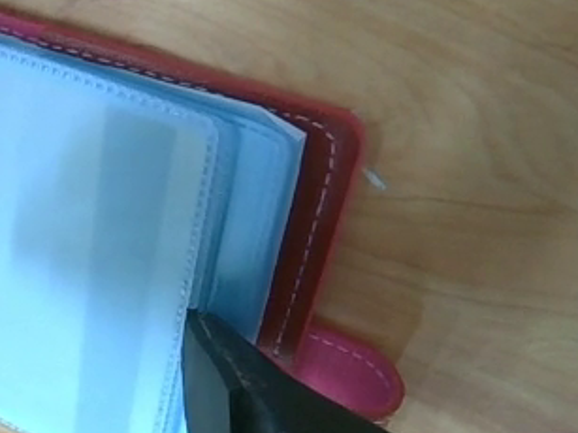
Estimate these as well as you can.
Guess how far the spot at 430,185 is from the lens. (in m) 0.131 m
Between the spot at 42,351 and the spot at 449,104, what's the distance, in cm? 9.6 cm
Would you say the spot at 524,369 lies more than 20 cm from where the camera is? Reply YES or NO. NO
